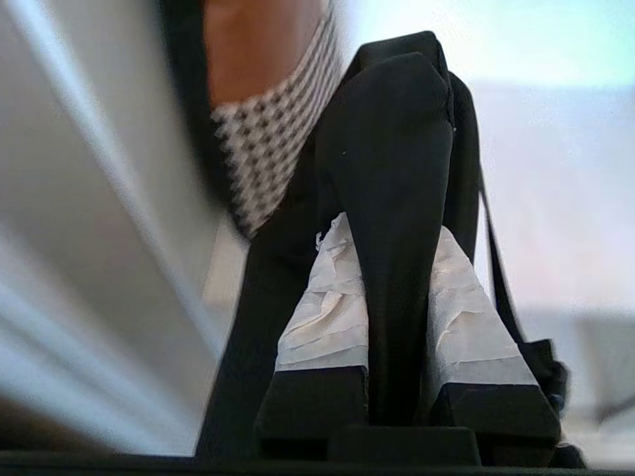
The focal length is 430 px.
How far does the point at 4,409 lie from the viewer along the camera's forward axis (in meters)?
0.389

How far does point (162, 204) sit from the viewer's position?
17.58 inches

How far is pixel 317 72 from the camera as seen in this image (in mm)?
500

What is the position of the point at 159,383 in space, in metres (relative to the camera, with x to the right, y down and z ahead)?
(-0.175, 0.162, 0.490)

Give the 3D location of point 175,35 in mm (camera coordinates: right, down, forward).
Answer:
(-133, -192, 418)

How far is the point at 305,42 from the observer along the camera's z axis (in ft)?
1.545

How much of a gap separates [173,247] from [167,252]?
0.012 metres

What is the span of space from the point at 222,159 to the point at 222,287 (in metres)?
0.157

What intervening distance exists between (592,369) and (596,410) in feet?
0.296

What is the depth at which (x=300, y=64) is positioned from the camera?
0.466 m

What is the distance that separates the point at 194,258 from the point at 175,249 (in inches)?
1.72

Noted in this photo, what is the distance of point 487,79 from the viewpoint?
2.761ft

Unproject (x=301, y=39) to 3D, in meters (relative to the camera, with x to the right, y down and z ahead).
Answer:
(-0.017, -0.210, 0.460)

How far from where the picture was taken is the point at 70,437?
0.481 meters

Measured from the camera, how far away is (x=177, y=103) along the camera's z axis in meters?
0.452

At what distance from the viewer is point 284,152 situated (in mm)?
502

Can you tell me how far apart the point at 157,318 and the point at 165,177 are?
147 millimetres

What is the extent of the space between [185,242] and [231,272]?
0.072m
